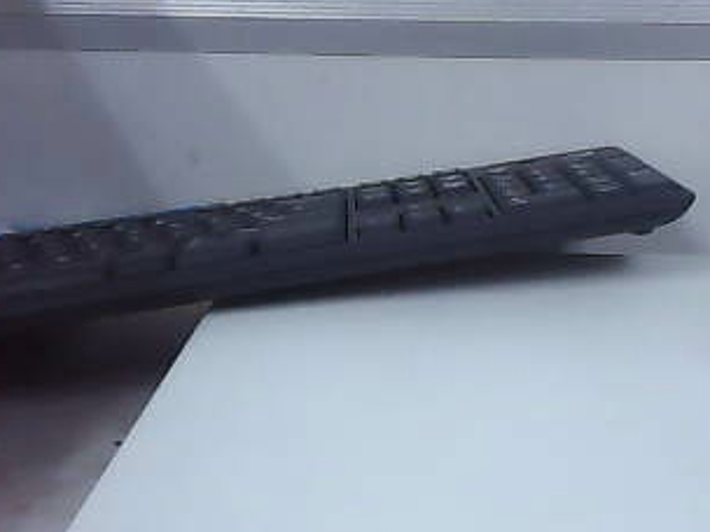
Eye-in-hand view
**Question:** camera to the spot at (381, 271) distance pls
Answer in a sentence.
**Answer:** The scene depth at the spot at (381, 271) is 19.5 inches.

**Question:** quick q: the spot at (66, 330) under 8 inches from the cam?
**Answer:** no

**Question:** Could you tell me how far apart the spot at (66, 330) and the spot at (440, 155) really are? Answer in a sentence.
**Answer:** Between the spot at (66, 330) and the spot at (440, 155), the distance is 8.2 inches.

